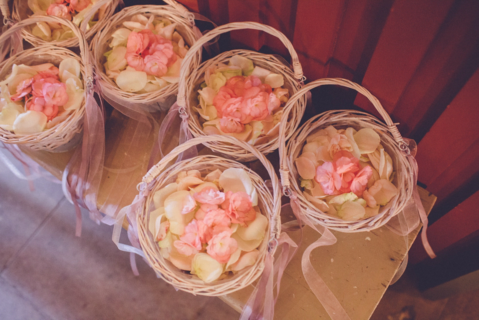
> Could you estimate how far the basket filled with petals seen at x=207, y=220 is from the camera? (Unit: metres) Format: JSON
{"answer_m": 0.510}
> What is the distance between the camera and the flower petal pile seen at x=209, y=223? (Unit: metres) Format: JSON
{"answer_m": 0.510}
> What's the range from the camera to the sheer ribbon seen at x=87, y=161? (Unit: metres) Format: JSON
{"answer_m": 0.611}
